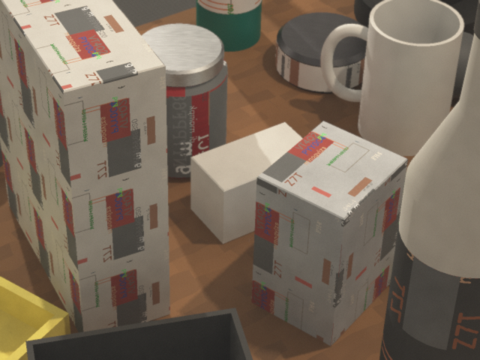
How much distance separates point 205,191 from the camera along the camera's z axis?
35.04 inches

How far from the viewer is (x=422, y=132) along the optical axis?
38.14 inches

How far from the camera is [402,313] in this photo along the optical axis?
0.70 metres

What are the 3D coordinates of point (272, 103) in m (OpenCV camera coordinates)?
(0.028, -0.066, 1.034)

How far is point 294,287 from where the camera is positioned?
0.81 metres

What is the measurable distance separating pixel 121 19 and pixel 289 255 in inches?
7.47

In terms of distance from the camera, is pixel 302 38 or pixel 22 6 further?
pixel 302 38

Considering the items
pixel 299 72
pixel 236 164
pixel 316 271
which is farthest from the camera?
pixel 299 72

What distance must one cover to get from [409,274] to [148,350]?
0.572 ft

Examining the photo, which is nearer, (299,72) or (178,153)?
(178,153)

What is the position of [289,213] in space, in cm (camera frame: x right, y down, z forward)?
(3.2, 2.1, 77.3)

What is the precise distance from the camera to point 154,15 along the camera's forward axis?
2.50m

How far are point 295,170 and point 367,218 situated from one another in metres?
0.06

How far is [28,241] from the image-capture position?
892 millimetres

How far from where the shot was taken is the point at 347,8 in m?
1.16

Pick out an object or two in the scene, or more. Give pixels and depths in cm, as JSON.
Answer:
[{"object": "mug", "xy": [402, 71], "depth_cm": 93.2}, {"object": "can", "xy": [307, 52], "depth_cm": 103.2}]

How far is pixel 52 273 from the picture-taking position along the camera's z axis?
0.84 metres
